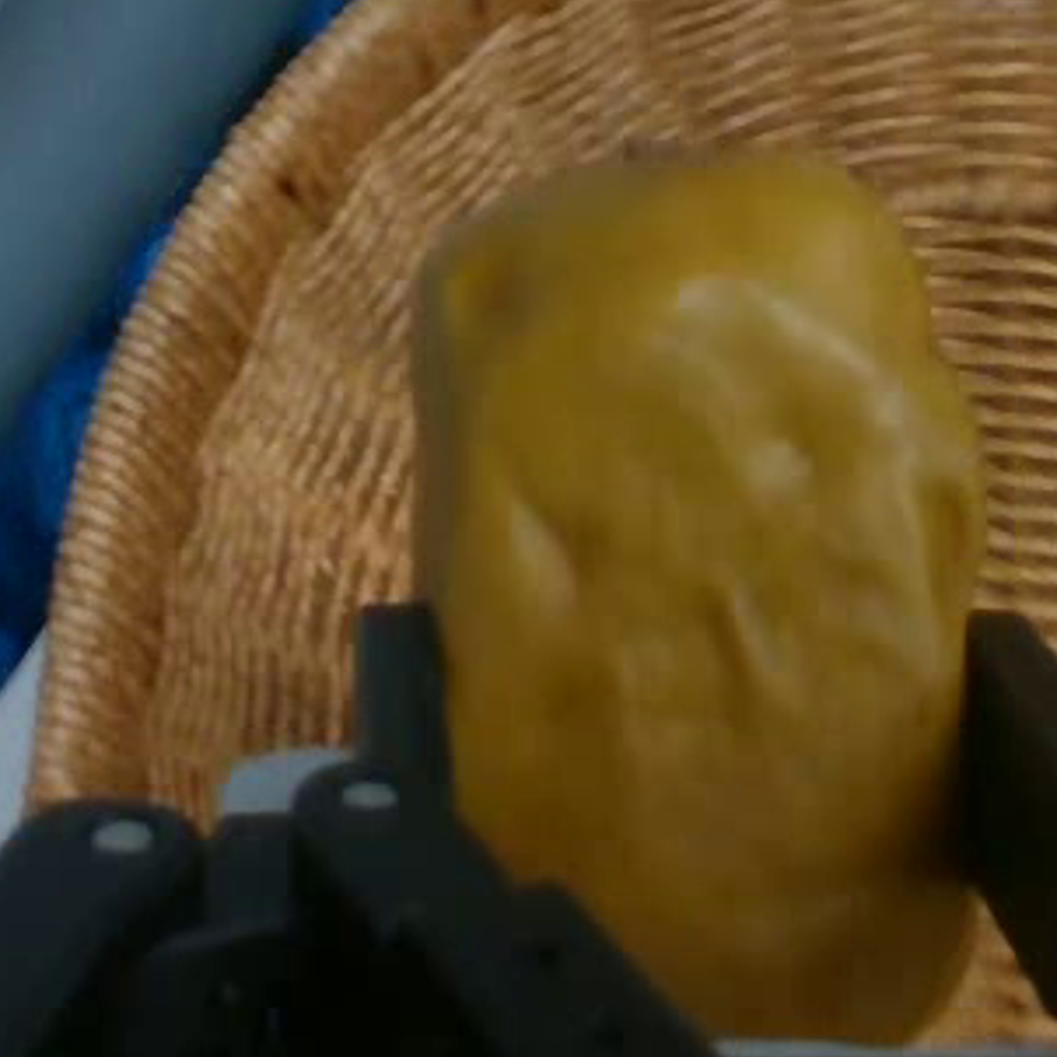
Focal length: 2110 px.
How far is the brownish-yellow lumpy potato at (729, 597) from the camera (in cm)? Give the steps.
True size: about 4.3 cm
Edges: (417, 592), (970, 601)
Size in the image = sqrt((970 - 417)^2 + (601 - 592)^2) = 553 px
Distance from the camera = focal length * true size / size in the image = 2110 * 4.3 / 553 = 16.4 cm
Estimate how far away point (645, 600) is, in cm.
15.9
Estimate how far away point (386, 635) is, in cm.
16.9
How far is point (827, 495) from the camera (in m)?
0.16
